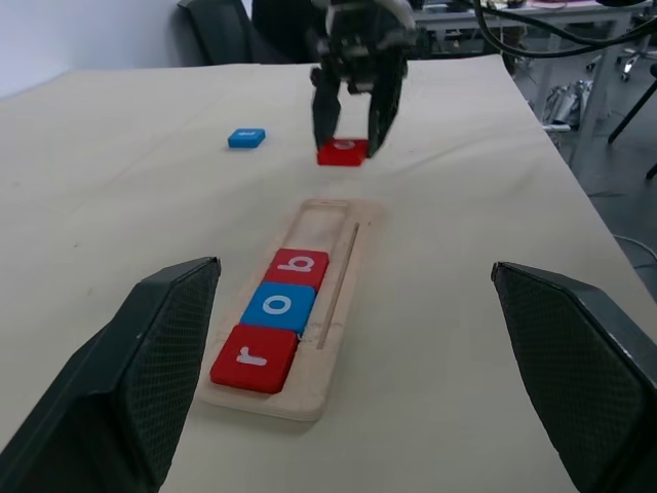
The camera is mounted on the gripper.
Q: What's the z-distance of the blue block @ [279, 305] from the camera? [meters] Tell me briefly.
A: The camera sees the blue block @ [279, 305] at a depth of 0.203 m.
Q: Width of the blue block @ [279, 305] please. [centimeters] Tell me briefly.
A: The span of the blue block @ [279, 305] from edge to edge is 3.1 cm.
